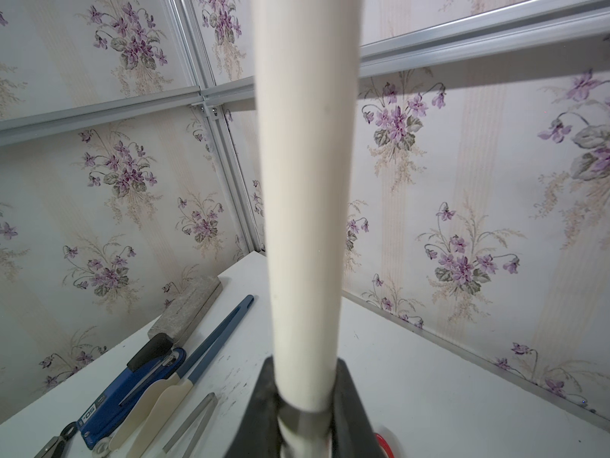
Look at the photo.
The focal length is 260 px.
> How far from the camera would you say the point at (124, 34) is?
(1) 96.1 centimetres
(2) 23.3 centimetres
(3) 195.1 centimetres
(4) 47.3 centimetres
(4)
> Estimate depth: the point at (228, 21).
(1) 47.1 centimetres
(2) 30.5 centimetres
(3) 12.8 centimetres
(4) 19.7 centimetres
(1)
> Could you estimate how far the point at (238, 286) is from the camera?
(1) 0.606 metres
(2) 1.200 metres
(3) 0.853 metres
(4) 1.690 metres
(1)
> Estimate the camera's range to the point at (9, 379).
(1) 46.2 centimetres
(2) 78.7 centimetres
(1)
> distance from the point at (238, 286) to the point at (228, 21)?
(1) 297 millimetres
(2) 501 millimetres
(2)
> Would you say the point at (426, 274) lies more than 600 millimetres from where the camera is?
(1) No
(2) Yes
(1)
